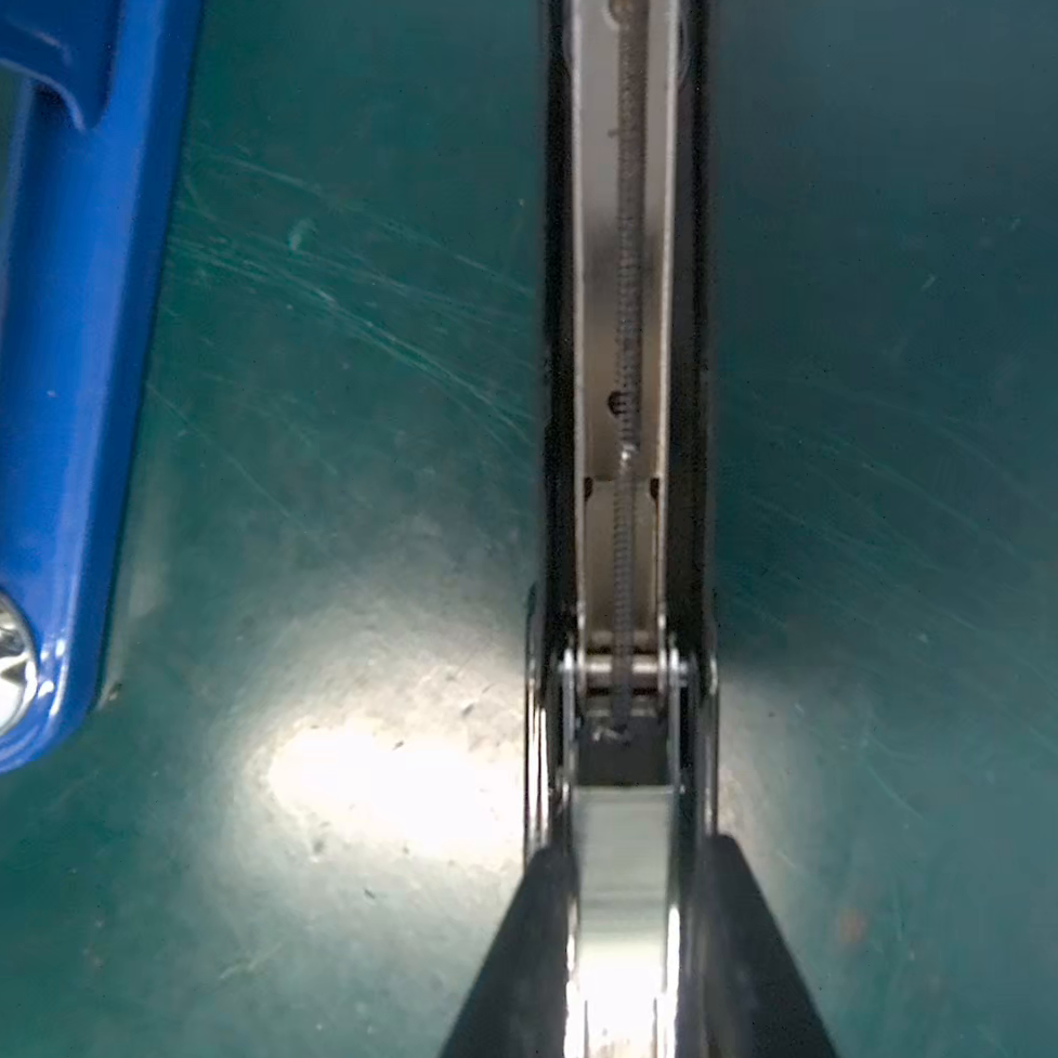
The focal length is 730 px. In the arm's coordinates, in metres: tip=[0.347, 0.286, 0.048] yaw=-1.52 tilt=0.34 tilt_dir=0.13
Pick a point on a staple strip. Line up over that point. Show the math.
Staple strip: pixel (621, 995)
Going straight down, the gripper lands at: (612, 879)
Offset right in the image ≈ 0.000 m
Offset up in the image ≈ -0.010 m
Image right, in the arm's axes = (cos(yaw), sin(yaw)) = (cos(-1.52), sin(-1.52)) = (0.051, -0.999)
Image up, in the arm's axes = (-sin(yaw), cos(yaw)) = (0.999, 0.051)
Move = offset right * image right + offset up * image up = 0.000 * (0.051, -0.999) + (-0.010) * (0.999, 0.051) = (-0.010, -0.001) m
Target = tip + move = (0.347, 0.286) + (-0.010, -0.001) = (0.337, 0.285) m
Length of the move = sqrt((-0.010)^2 + (-0.001)^2) = 0.010 m
Lined up already (within 0.02 m)? 0.010 < 0.02, so yes
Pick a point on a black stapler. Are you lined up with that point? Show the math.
Black stapler: pixel (632, 318)
Going straight down, the gripper lands at: (612, 879)
Offset right in the image ≈ 0.002 m
Offset up in the image ≈ 0.068 m
Image right, in the arm's axes = (cos(yaw), sin(yaw)) = (cos(-1.52), sin(-1.52)) = (0.051, -0.999)
Image up, in the arm's axes = (-sin(yaw), cos(yaw)) = (0.999, 0.051)
Move = offset right * image right + offset up * image up = 0.002 * (0.051, -0.999) + 0.068 * (0.999, 0.051) = (0.068, 0.001) m
Target = tip + move = (0.347, 0.286) + (0.068, 0.001) = (0.415, 0.287) m
Length of the move = sqrt(0.068^2 + 0.001^2) = 0.068 m
Lined up (within 0.02 m)? 0.068 >= 0.02, so no
